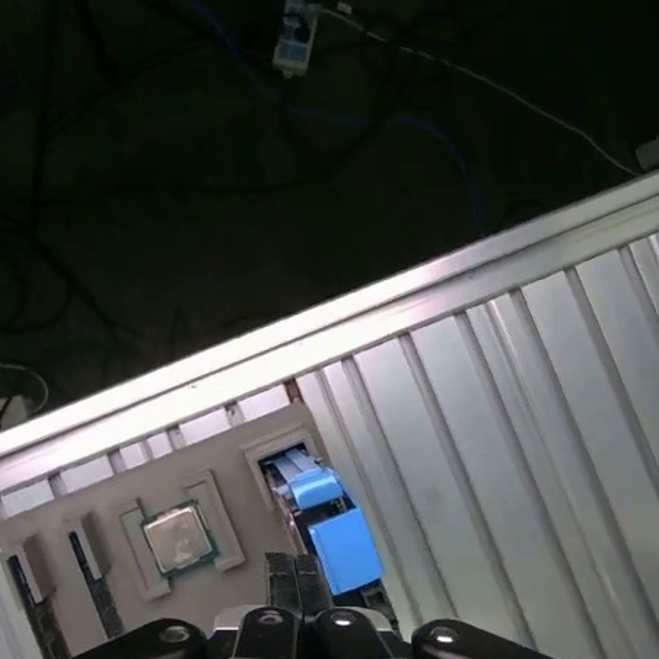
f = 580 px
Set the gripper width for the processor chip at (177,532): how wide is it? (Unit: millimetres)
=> 33 millimetres
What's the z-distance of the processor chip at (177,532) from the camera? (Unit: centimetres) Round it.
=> 34 centimetres
